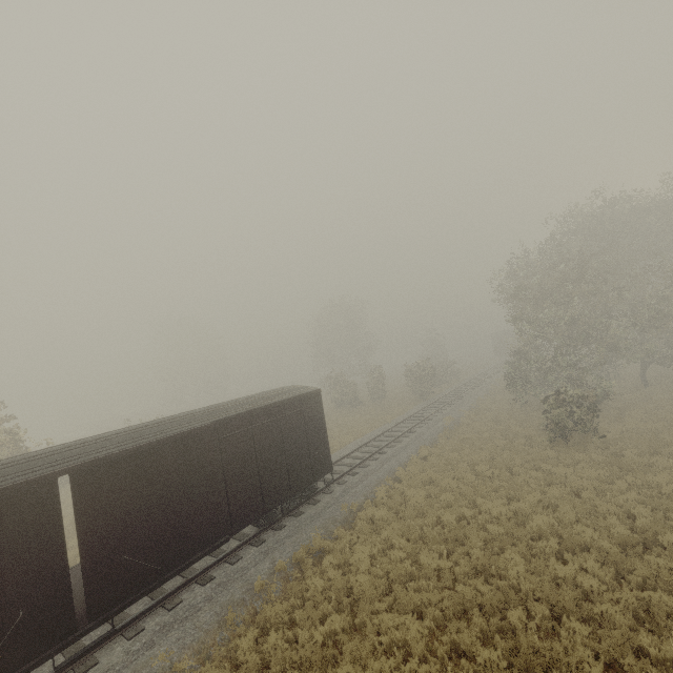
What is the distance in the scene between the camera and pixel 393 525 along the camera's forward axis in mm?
11984

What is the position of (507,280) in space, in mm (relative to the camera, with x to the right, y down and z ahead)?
(13362, -4399, 26312)

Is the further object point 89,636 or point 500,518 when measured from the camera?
point 500,518

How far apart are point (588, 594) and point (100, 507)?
475 inches

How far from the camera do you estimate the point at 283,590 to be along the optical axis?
10109mm

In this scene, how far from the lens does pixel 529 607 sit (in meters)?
8.05

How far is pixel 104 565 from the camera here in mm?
7871

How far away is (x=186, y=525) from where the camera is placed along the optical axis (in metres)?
9.52

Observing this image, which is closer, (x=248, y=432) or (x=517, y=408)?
(x=248, y=432)

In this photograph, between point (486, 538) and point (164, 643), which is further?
point (486, 538)

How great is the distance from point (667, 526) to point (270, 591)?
39.9 feet

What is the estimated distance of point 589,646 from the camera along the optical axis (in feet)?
22.9

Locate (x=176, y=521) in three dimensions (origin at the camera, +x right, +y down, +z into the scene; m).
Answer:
(-4.42, 5.09, 9.28)

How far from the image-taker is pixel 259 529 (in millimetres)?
12555

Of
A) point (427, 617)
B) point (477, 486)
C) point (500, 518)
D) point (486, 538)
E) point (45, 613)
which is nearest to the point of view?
point (45, 613)

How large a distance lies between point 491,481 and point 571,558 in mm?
6004

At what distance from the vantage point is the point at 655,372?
30312 mm

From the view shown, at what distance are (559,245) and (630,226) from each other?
606 cm

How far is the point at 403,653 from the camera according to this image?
7.51m

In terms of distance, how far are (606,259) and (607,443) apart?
1252 cm

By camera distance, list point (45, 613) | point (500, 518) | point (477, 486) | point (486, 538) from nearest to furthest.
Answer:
1. point (45, 613)
2. point (486, 538)
3. point (500, 518)
4. point (477, 486)
